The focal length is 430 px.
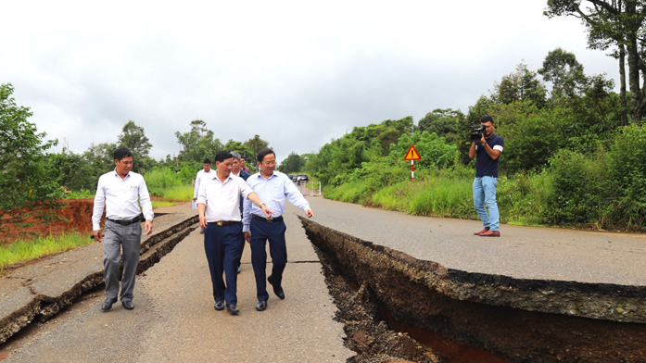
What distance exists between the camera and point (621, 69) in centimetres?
1663

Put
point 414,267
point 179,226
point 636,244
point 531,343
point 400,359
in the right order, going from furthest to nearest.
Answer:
point 179,226, point 636,244, point 414,267, point 531,343, point 400,359

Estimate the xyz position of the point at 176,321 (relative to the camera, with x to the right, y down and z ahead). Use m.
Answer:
(-1.35, 1.29, 3.77)

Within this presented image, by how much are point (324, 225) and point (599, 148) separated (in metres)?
5.92

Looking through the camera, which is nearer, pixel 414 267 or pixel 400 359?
pixel 400 359

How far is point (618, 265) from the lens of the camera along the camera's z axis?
14.7ft

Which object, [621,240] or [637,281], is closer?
[637,281]

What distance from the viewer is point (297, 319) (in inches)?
149

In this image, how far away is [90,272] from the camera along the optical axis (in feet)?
16.6

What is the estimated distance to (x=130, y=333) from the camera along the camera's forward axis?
3.44m

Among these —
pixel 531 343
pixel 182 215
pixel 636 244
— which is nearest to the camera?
pixel 531 343

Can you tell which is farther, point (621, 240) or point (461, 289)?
point (621, 240)

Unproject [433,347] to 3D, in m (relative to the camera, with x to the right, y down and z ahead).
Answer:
(1.10, 1.69, 4.43)

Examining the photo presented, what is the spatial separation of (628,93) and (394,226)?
526 inches

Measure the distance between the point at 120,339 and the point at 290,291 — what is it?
196 centimetres

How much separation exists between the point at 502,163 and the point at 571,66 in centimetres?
2178

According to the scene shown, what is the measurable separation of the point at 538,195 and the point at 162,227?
8758 mm

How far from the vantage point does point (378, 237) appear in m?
7.15

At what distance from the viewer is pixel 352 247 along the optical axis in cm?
702

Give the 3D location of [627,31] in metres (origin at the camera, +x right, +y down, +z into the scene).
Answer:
(9.01, -4.49, 14.02)

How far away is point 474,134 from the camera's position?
259 inches

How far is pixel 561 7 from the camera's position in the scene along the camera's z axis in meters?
16.9

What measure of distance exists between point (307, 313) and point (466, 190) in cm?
927
